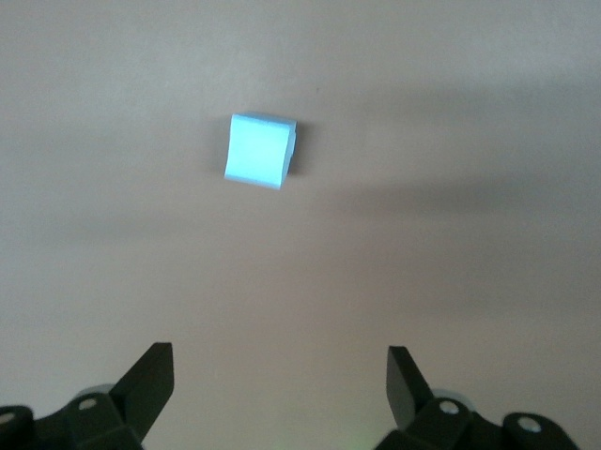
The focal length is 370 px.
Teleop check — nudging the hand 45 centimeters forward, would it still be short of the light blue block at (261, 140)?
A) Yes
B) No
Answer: B
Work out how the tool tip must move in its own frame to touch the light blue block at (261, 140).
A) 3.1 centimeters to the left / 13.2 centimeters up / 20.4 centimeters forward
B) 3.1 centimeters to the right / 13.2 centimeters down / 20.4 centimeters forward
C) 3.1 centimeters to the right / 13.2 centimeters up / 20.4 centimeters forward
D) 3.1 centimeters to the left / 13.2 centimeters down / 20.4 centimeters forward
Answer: A
